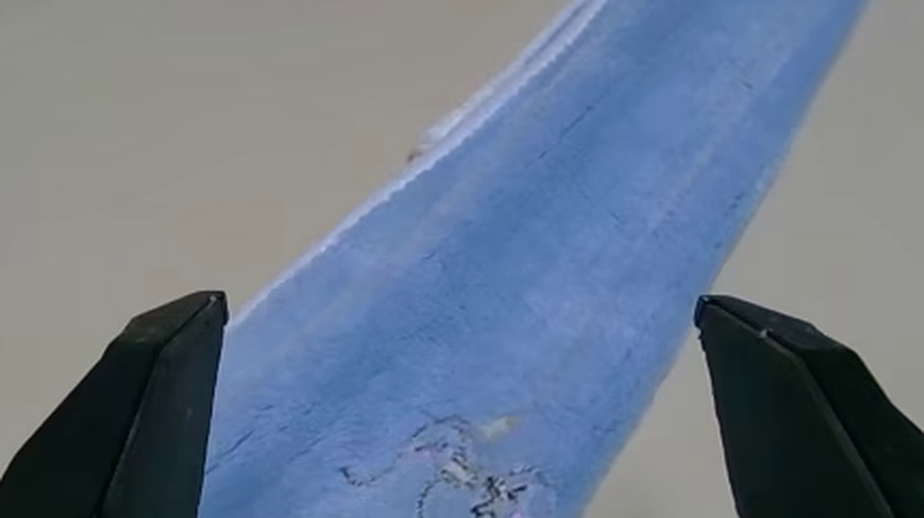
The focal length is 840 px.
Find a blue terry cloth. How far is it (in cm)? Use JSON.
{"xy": [436, 383], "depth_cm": 18.9}
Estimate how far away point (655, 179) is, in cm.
23.7
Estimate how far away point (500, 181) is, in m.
0.235
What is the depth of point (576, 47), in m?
0.279
